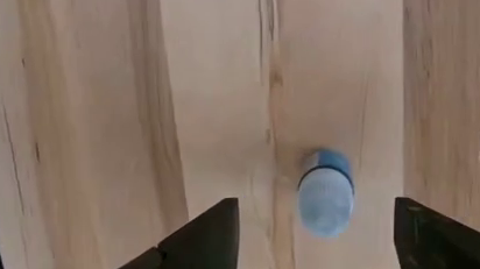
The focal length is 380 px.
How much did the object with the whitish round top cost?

I can't tell its cost from what I see.

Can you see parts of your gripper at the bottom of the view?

Yes, dark gripper fingers are visible at the bottom.

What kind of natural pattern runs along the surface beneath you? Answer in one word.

Woodgrain

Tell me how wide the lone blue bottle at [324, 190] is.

1.8 cm

